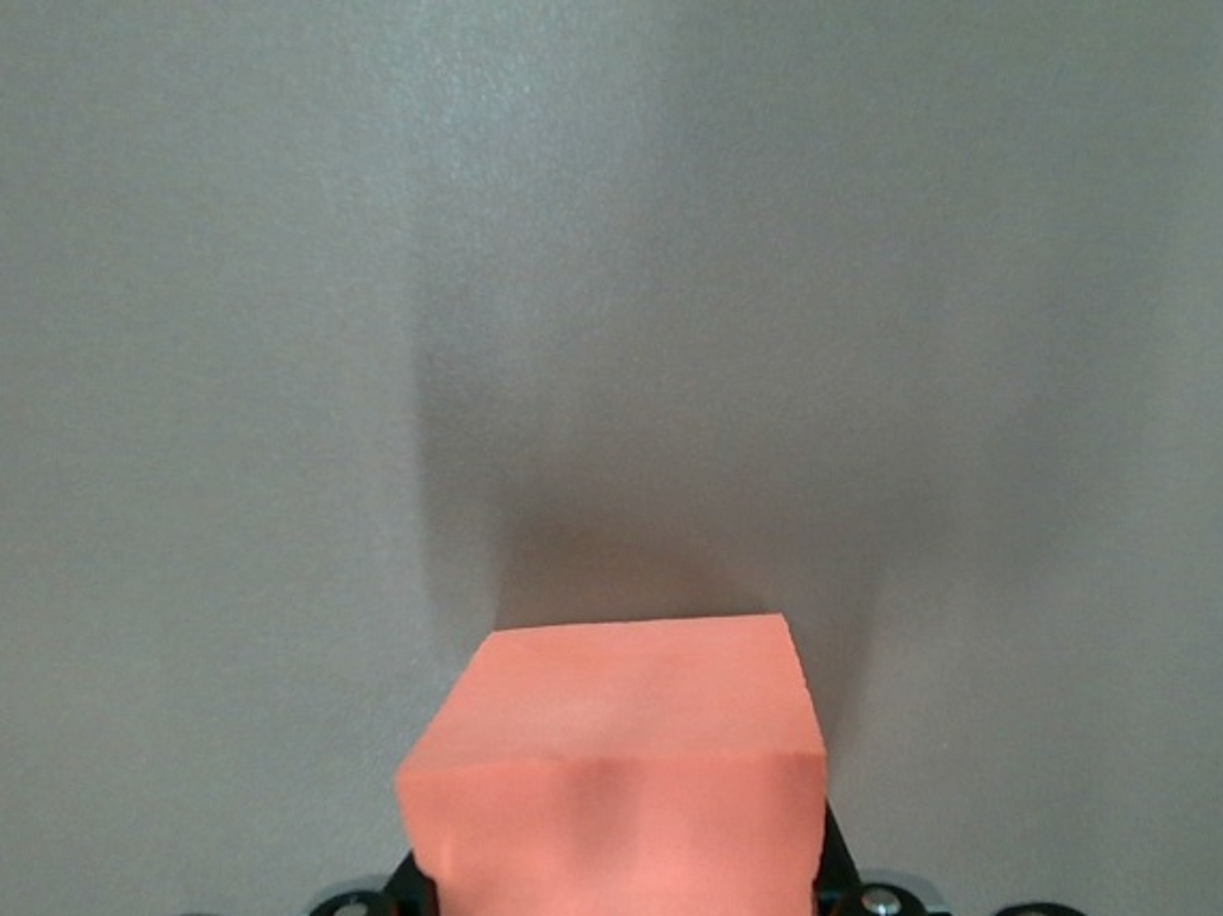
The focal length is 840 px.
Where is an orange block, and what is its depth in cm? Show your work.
Position in the image: (613, 785)
Endpoints: (405, 823), (822, 823)
Apparent size = 822 - 405 = 417 px
Real size: about 5.8 cm
Depth = focal length * real size / apparent size = 840 * 5.8 / 417 = 11.7 cm
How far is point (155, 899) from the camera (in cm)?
18.3
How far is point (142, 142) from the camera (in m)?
0.152
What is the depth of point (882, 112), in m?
0.156
